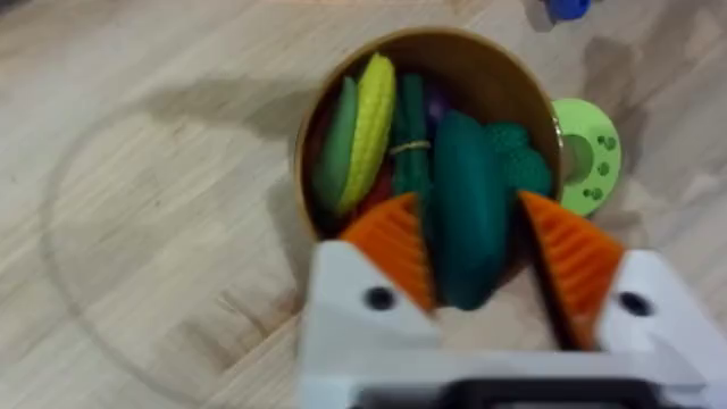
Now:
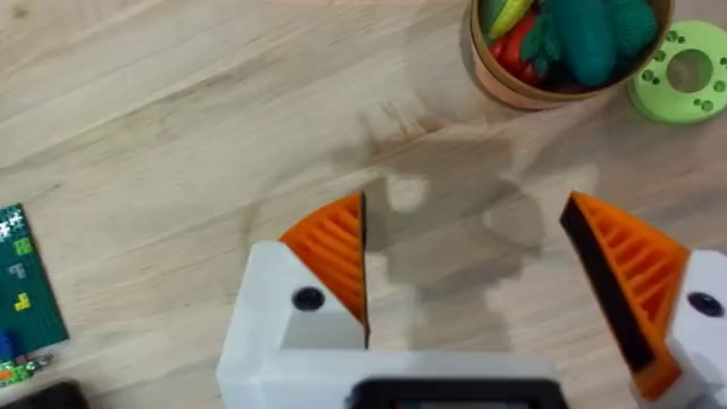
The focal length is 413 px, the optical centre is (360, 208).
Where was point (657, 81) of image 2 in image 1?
hidden
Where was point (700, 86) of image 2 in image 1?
[585, 174]
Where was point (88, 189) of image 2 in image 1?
out of view
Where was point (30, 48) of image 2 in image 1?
out of view
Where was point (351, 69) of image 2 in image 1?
[150, 265]
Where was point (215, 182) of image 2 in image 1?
out of view
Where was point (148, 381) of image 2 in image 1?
out of view
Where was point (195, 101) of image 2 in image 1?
out of view
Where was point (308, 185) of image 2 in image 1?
out of view
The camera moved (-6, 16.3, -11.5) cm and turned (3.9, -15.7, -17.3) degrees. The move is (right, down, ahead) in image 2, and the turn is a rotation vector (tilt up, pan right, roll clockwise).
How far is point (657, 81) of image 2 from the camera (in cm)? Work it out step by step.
Same point in image 1: hidden, so can't triangulate
Estimated depth: about 36.8 cm
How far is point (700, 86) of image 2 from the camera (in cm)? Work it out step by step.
Same point in image 1: (585, 174)
Lens distortion: small
Corrected for the turn = (585, 174) rotated by (-3.9, 15.7, 17.3) degrees = (757, 301)
Shift in y = 301 - 86 = 215 px
Pixels from centre = 301 - 208 = 93 px
Depth = (focal length * move down - pixels from centre * move ahead) / shift = (413 * 16.3 - 93 * (-11.5)) / 215 = (6731.9 - (-1069.5)) / 215 = 7801.4 / 215 = 36.3 cm
